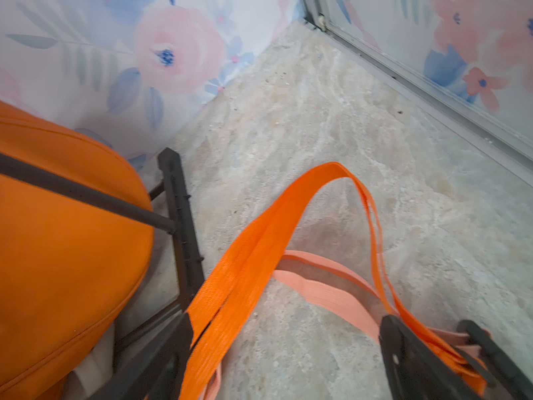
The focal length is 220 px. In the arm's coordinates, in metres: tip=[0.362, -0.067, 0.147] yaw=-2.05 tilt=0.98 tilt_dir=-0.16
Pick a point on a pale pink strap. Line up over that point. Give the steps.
Pale pink strap: at (326, 294)
Going straight down, the gripper lands at: (350, 321)
Error right in the picture ~ -0.017 m
Error up in the picture ~ 0.020 m
Picture right, in the arm's axes = (cos(yaw), sin(yaw)) = (cos(-2.05), sin(-2.05)) = (-0.461, -0.887)
Picture up, in the arm's axes = (-sin(yaw), cos(yaw)) = (0.887, -0.461)
Move = error right * picture right + error up * picture up = -0.017 * (-0.461, -0.887) + 0.020 * (0.887, -0.461) = (0.026, 0.006) m
Target = tip + move = (0.362, -0.067) + (0.026, 0.006) = (0.388, -0.061) m
Distance to move = sqrt(0.026**2 + 0.006**2) = 0.027 m
Already lined up (within 0.02 m)? 0.027 >= 0.02, so no
